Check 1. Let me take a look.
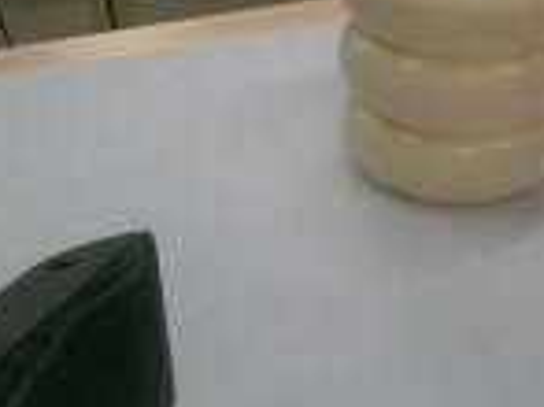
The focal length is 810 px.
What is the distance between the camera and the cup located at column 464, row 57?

Along the camera's viewing axis, the cup located at column 464, row 57 is 28.8 centimeters out.

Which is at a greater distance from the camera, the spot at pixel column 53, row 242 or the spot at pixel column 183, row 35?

Of the spot at pixel column 53, row 242 and the spot at pixel column 183, row 35, the more remote from the camera is the spot at pixel column 183, row 35.

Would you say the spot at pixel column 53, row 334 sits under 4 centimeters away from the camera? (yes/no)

No.

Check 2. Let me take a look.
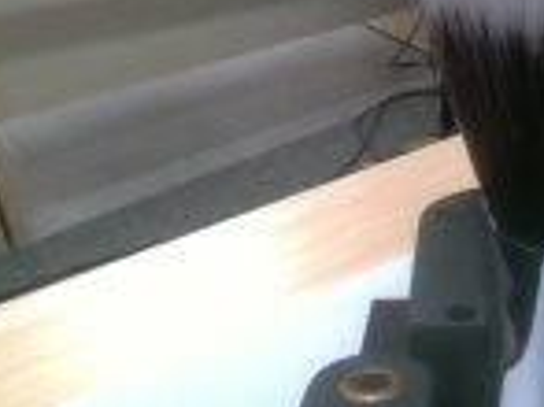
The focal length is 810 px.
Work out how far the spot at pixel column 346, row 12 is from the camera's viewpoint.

The spot at pixel column 346, row 12 lies at roughly 177.5 centimeters from the camera.

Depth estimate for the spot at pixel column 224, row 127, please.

The image puts the spot at pixel column 224, row 127 at a depth of 188.9 centimeters.

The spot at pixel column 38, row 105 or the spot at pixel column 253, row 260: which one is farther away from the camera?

In terms of distance to the camera, between the spot at pixel column 38, row 105 and the spot at pixel column 253, row 260 the larger belongs to the spot at pixel column 38, row 105.

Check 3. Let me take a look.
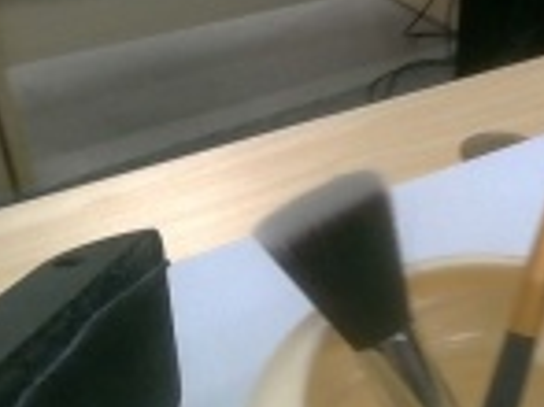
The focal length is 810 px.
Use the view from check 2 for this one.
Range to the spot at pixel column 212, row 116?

Measured from the camera, the spot at pixel column 212, row 116 is 188.6 centimeters away.

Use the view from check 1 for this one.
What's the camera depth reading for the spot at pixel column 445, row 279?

The depth of the spot at pixel column 445, row 279 is 28.6 centimeters.

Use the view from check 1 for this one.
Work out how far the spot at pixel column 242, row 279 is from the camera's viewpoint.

By my estimate, the spot at pixel column 242, row 279 is 29.7 centimeters from the camera.

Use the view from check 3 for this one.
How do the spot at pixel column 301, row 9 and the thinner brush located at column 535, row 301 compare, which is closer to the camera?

Of the spot at pixel column 301, row 9 and the thinner brush located at column 535, row 301, nearest the camera position is the thinner brush located at column 535, row 301.

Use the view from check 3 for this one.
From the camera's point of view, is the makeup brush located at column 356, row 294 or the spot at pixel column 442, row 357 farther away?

Given the spot at pixel column 442, row 357 and the makeup brush located at column 356, row 294, the farther one from the lens is the spot at pixel column 442, row 357.

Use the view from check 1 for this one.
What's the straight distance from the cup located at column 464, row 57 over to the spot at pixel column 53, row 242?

From the cup located at column 464, row 57 to the spot at pixel column 53, row 242 it is 16.8 centimeters.

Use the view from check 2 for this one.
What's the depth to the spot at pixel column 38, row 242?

The range from the camera to the spot at pixel column 38, row 242 is 166.4 centimeters.

